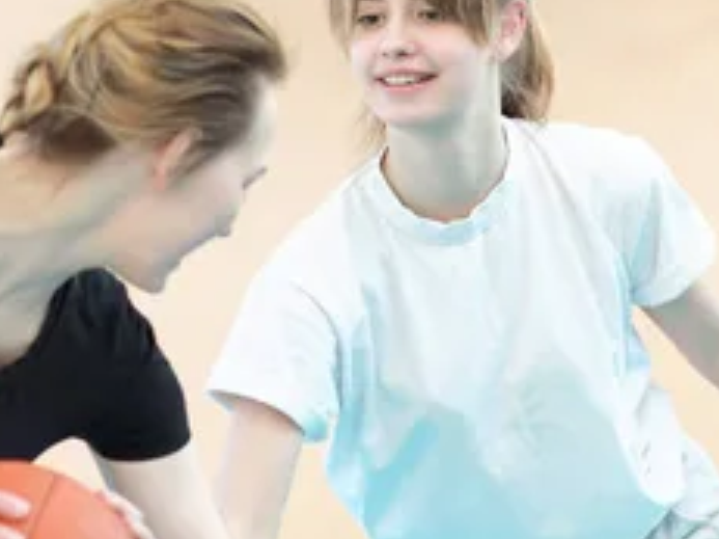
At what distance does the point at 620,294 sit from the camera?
3102 mm

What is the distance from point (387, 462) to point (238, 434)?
274 millimetres

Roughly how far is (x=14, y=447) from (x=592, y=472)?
0.95 metres

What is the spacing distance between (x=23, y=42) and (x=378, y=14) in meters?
3.13

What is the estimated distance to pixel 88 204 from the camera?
7.61ft

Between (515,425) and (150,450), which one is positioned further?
(515,425)

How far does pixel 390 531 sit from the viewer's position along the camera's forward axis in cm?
312

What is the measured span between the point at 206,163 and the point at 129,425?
1.10 feet

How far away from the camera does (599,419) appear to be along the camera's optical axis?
9.85 feet

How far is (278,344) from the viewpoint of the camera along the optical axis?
2867mm

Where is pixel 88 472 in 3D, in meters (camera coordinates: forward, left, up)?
(5.89, 0.76, -0.57)

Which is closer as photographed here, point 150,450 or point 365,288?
point 150,450

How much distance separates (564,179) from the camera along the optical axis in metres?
3.08

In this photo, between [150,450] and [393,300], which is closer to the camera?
[150,450]

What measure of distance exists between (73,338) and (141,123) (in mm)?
260

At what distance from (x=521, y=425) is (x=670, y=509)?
29 centimetres

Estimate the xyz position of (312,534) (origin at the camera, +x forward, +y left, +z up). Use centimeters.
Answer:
(580, 13, -73)

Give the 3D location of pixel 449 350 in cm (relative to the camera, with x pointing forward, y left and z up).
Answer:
(298, -13, -11)

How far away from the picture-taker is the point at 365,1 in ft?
9.88

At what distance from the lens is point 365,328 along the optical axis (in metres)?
2.96

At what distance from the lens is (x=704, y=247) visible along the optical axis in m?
3.17
